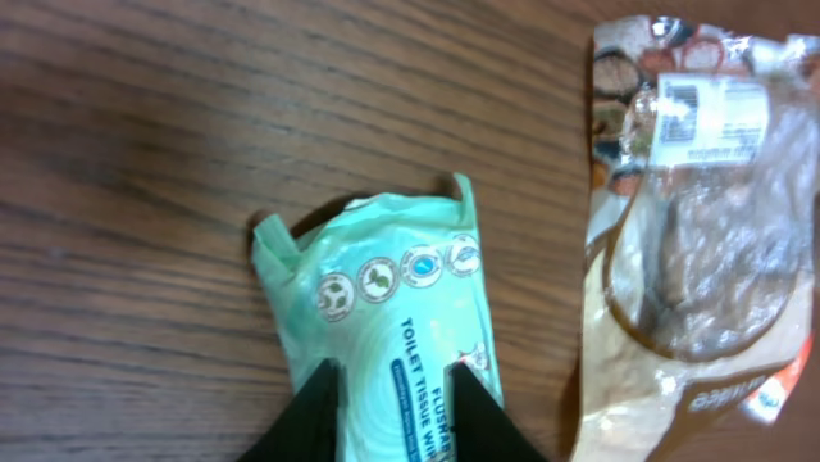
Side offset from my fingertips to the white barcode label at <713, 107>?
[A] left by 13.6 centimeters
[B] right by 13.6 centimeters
B
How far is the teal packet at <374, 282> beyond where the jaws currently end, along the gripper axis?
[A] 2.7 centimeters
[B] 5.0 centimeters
A
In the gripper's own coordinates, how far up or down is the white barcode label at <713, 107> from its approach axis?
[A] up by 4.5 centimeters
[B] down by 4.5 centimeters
A
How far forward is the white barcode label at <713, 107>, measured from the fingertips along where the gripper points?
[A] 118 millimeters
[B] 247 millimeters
A
